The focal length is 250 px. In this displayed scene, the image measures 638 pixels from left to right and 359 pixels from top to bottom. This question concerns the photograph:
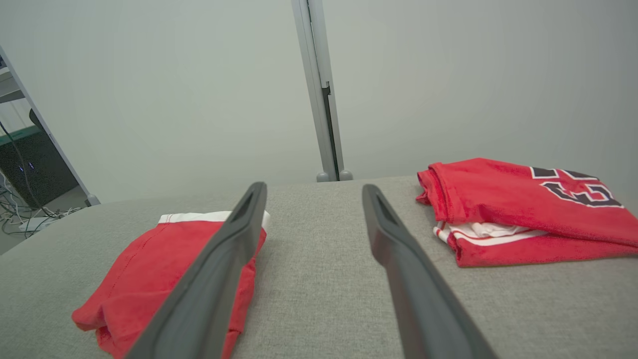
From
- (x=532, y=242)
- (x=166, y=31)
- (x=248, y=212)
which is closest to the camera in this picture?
(x=248, y=212)

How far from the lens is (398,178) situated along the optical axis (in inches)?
16.81

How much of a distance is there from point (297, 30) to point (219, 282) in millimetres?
641

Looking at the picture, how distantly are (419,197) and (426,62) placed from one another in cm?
39.9

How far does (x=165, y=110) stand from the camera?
29.27 inches

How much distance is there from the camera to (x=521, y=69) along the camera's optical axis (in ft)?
1.78

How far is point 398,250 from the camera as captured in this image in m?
0.07

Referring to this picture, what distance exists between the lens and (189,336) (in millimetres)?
53

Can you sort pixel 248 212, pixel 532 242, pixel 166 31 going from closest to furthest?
1. pixel 248 212
2. pixel 532 242
3. pixel 166 31

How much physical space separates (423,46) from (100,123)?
1018 mm

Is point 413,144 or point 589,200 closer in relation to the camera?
point 589,200

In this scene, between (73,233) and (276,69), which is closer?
(73,233)

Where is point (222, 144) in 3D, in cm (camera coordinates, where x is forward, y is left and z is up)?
(76.7, 29.8, 10.0)

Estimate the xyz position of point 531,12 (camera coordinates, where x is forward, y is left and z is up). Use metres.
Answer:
(0.489, -0.451, 0.346)

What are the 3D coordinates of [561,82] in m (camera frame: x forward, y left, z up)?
(0.538, -0.564, 0.218)

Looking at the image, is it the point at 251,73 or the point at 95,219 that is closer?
the point at 95,219

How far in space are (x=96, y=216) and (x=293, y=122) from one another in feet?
1.65

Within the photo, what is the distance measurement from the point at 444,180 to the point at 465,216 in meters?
0.07

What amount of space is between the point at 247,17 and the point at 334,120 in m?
0.33

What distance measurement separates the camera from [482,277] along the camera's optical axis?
218mm

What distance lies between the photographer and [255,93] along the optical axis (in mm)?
671

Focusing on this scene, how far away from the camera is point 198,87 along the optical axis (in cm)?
69.0

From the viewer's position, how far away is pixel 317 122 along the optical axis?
27.00 inches
